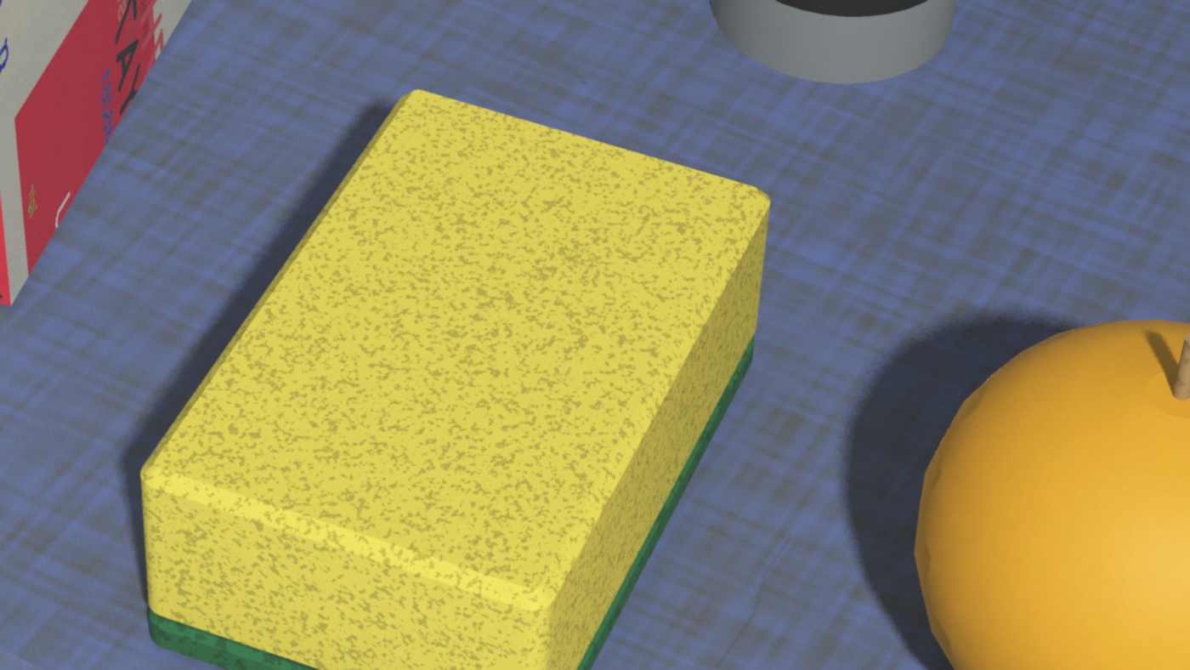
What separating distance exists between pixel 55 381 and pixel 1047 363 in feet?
0.53

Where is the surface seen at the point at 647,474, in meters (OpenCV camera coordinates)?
(0.008, 0.020, 0.489)

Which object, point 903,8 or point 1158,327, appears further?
point 903,8

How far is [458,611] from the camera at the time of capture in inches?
18.08

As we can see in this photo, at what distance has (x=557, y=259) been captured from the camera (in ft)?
1.65

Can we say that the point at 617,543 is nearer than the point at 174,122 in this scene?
Yes

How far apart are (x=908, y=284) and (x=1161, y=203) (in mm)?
51

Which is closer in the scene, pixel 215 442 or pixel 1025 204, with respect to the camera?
pixel 215 442

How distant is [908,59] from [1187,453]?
16.3 centimetres

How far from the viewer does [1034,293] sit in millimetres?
557

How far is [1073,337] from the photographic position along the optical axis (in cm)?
47.0

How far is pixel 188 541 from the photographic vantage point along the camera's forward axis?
471 millimetres

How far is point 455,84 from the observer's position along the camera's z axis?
58.9 cm

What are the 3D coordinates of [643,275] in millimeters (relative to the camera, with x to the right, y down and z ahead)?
(7, -9, 501)

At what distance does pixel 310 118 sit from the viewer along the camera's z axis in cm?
58.0

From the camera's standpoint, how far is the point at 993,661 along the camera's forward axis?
1.503 ft

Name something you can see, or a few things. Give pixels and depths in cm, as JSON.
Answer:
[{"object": "sponge", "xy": [456, 405], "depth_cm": 47.9}]

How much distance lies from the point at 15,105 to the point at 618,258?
3.89 inches
